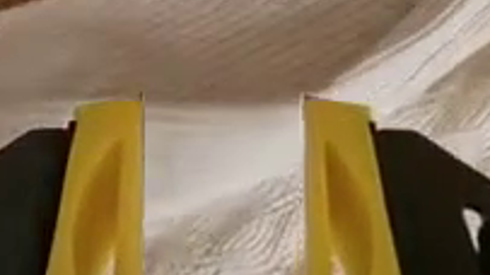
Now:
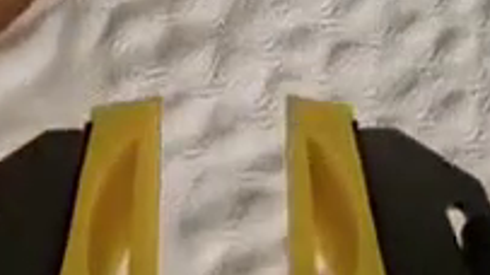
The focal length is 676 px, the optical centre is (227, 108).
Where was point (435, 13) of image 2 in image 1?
out of view
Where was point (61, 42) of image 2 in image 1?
out of view
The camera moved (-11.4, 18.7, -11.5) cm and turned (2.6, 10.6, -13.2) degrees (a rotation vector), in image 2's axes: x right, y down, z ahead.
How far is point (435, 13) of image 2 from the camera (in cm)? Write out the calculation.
In image 1: out of view, so can't triangulate
Depth by eye ≈ 34.2 cm
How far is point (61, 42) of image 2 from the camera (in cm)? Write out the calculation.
In image 1: out of view, so can't triangulate
Depth by eye ≈ 33.7 cm
